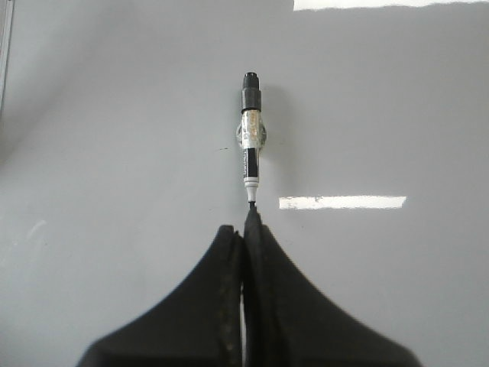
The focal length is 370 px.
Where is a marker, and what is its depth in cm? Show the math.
Location: (254, 135)
Edge pixels: (246, 74), (257, 186)
Size in the image = sqrt((257 - 246)**2 + (186 - 74)**2) = 113 px
Actual size ~ 10.7 cm
Depth = focal length * actual size / size in the image = 370 * 10.7 / 113 = 35.0 cm
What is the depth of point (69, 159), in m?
0.380
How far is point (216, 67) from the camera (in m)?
0.395
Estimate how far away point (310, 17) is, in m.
0.403
